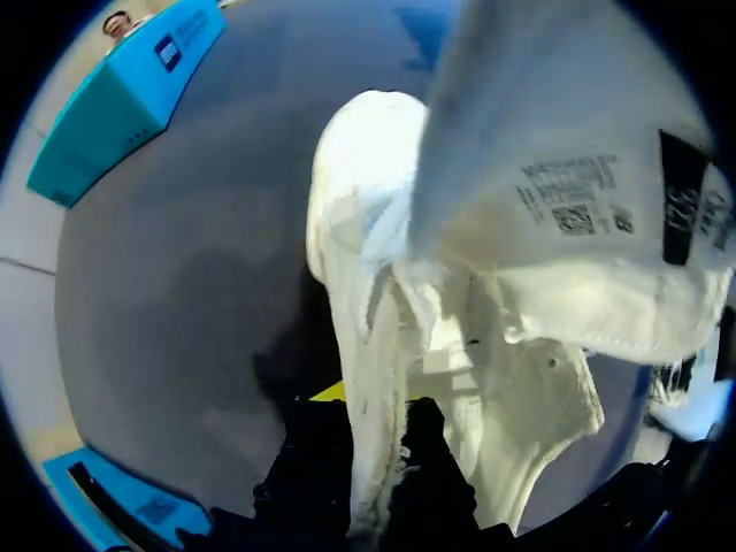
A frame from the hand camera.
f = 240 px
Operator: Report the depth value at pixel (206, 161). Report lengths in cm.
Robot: Its depth is about 16.4 cm.
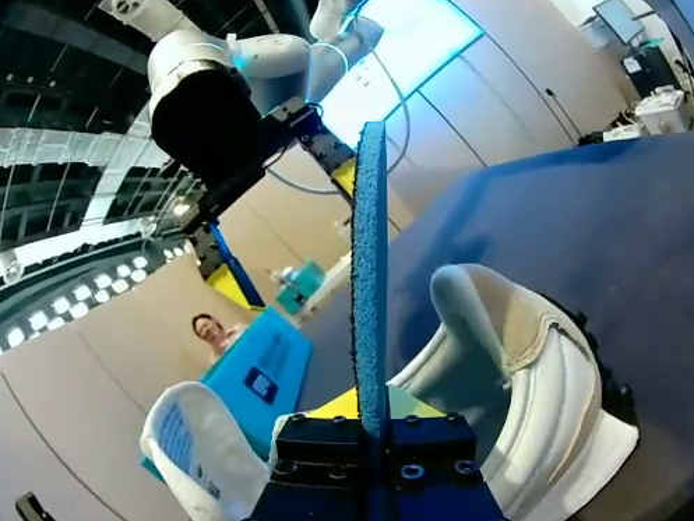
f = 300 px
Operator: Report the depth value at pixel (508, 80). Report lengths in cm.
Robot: Its depth is about 165.9 cm.
